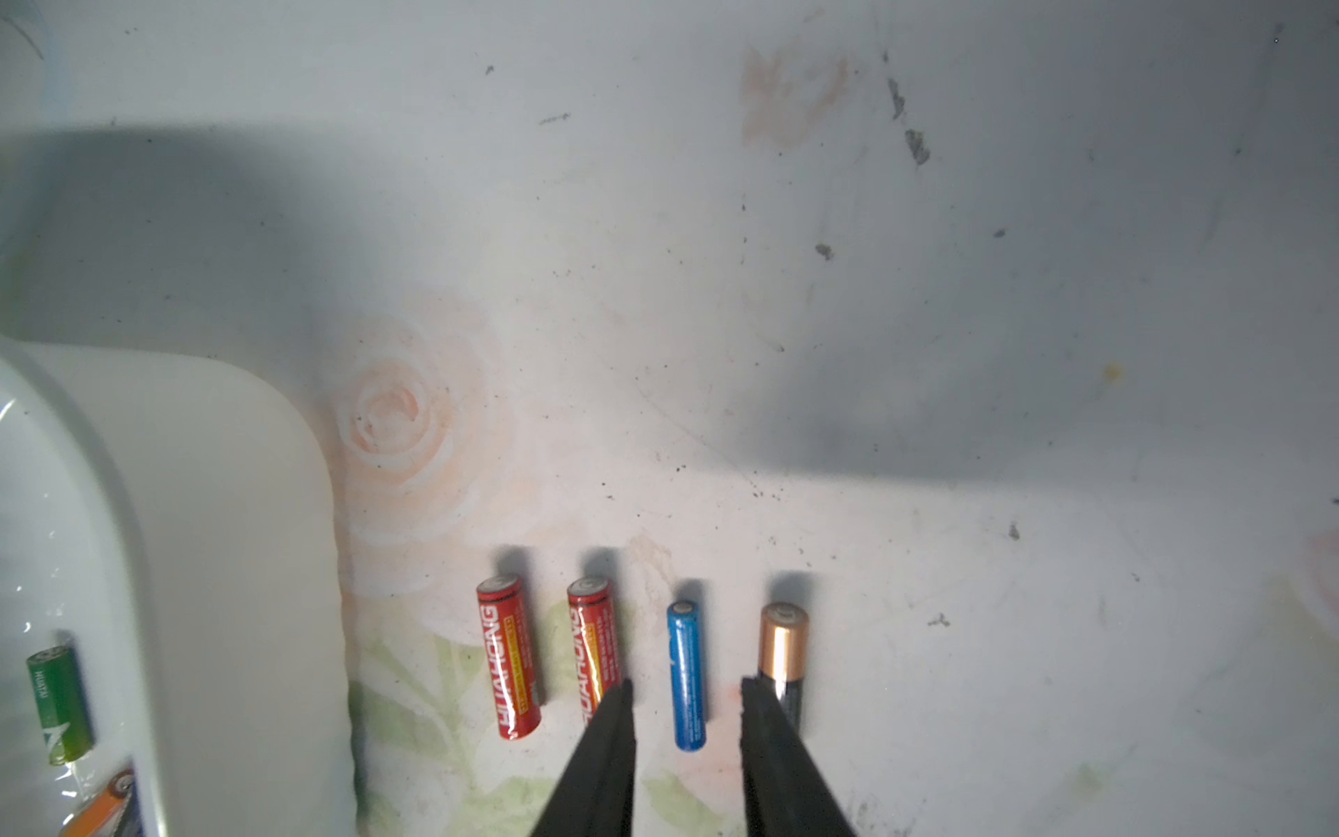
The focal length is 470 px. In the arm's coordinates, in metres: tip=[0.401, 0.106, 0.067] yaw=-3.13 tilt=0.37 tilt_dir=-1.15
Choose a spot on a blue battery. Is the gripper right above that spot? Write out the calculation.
Blue battery: at (685, 635)
Spot straight below the gripper: (699, 575)
Error right in the picture ≈ -0.003 m
Error up in the picture ≈ -0.015 m
Picture right, in the arm's axes = (cos(yaw), sin(yaw)) = (cos(-3.13), sin(-3.13)) = (-1.000, -0.012)
Picture up, in the arm's axes = (-sin(yaw), cos(yaw)) = (0.012, -1.000)
Move = error right × picture right + error up × picture up = -0.003 × (-1.000, -0.012) + (-0.015) × (0.012, -1.000) = (0.003, 0.015) m
New position = tip + move = (0.401, 0.106) + (0.003, 0.015) = (0.404, 0.121) m
Distance to move = √(0.003² + 0.015²) = 0.015 m
Lined up (within 0.02 m)? 0.015 < 0.02, so yes
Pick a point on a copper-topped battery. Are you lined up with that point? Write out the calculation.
Copper-topped battery: at (783, 640)
Spot straight below the gripper: (699, 575)
Error right in the picture ≈ 0.026 m
Error up in the picture ≈ -0.012 m
Picture right, in the arm's axes = (cos(yaw), sin(yaw)) = (cos(-3.13), sin(-3.13)) = (-1.000, -0.012)
Picture up, in the arm's axes = (-sin(yaw), cos(yaw)) = (0.012, -1.000)
Move = error right × picture right + error up × picture up = 0.026 × (-1.000, -0.012) + (-0.012) × (0.012, -1.000) = (-0.026, 0.012) m
New position = tip + move = (0.401, 0.106) + (-0.026, 0.012) = (0.375, 0.118) m
Distance to move = √((-0.026)² + 0.012²) = 0.029 m
Lined up (within 0.02 m)? 0.029 ≥ 0.02, so no
